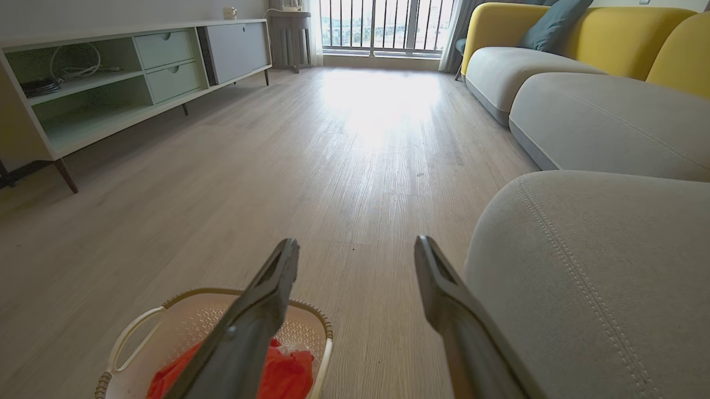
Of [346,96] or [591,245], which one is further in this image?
[346,96]

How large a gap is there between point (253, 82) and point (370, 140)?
174.8 cm

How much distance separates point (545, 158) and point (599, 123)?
11.07 inches

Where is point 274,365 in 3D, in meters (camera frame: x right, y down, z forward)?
(-0.124, 0.255, 0.448)

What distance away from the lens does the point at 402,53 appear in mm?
3489

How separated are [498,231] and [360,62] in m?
3.398

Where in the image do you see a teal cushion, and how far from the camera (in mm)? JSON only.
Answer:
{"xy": [555, 21], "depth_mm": 1987}

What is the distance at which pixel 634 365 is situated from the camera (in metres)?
0.223

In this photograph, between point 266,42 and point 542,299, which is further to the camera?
point 266,42

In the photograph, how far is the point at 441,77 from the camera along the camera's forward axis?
2985 mm

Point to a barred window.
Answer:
[384, 15]

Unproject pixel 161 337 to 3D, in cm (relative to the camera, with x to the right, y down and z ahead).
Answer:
(-31.3, 22.3, 46.5)

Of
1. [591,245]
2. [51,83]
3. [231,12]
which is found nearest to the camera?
[591,245]

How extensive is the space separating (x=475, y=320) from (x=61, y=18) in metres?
1.986

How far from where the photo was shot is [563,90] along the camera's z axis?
1.100 metres

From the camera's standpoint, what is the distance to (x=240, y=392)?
6.4cm

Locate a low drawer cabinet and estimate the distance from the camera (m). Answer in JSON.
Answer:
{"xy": [171, 63], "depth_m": 1.431}

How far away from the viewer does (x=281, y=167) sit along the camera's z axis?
1250mm

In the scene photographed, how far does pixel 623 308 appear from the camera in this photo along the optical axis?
0.257 meters

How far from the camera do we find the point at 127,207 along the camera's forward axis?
992mm
